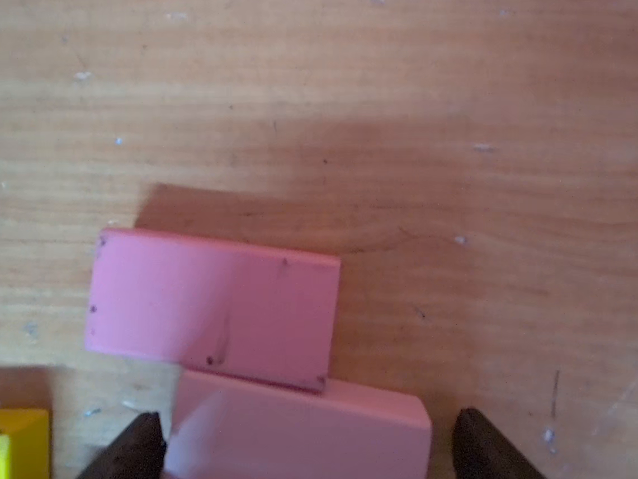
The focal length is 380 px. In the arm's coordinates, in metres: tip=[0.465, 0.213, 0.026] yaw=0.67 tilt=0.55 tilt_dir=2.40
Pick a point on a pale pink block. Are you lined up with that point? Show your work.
Pale pink block: pixel (279, 457)
Spot straight below the gripper: (314, 434)
Gap right in the picture ≈ -0.007 m
Gap up in the picture ≈ -0.001 m
Picture right, in the arm's axes = (cos(yaw), sin(yaw)) = (cos(0.67), sin(0.67)) = (0.784, 0.621)
Picture up, in the arm's axes = (-sin(yaw), cos(yaw)) = (-0.621, 0.784)
Move = gap right × picture right + gap up × picture up = -0.007 × (0.784, 0.621) + (-0.001) × (-0.621, 0.784) = (-0.005, -0.005) m
Target = tip + move = (0.465, 0.213) + (-0.005, -0.005) = (0.460, 0.208) m
Distance to move = √((-0.005)² + (-0.005)²) = 0.007 m
Lined up (within 0.02 m)? 0.007 < 0.02, so yes
